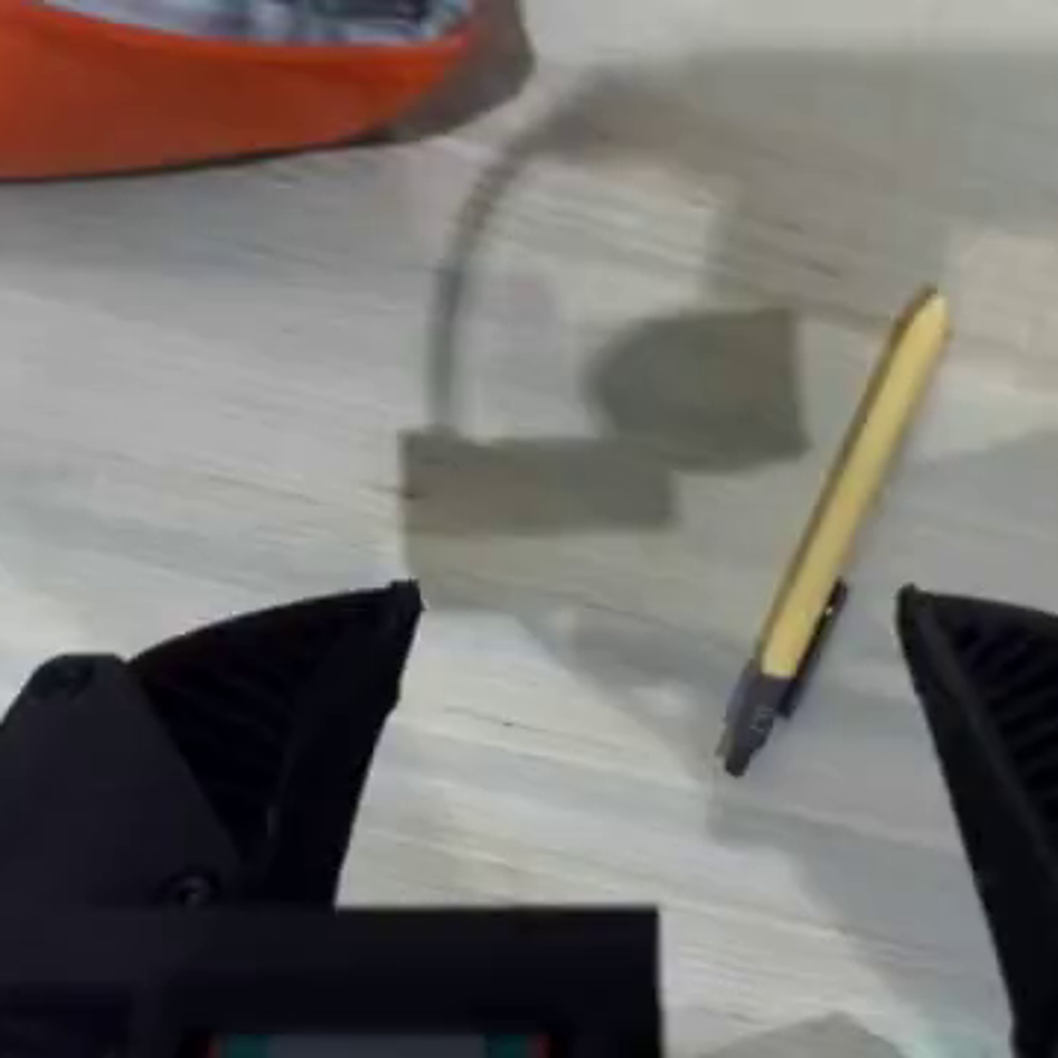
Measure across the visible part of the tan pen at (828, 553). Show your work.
Physical size ≈ 14.6 cm
Edge pixels: (732, 774), (940, 297)
Size in the image = √((940 - 732)² + (774 - 297)²) = 520 px
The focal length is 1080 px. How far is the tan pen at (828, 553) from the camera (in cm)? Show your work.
Distance = focal length × physical size / size in the image = 1080 × 14.6 / 520 = 30.3 cm
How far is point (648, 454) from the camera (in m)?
0.295
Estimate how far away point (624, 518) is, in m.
0.300
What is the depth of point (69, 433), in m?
0.295
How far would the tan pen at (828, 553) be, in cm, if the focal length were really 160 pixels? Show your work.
Distance = focal length × physical size / size in the image = 160 × 14.6 / 520 = 4.5 cm
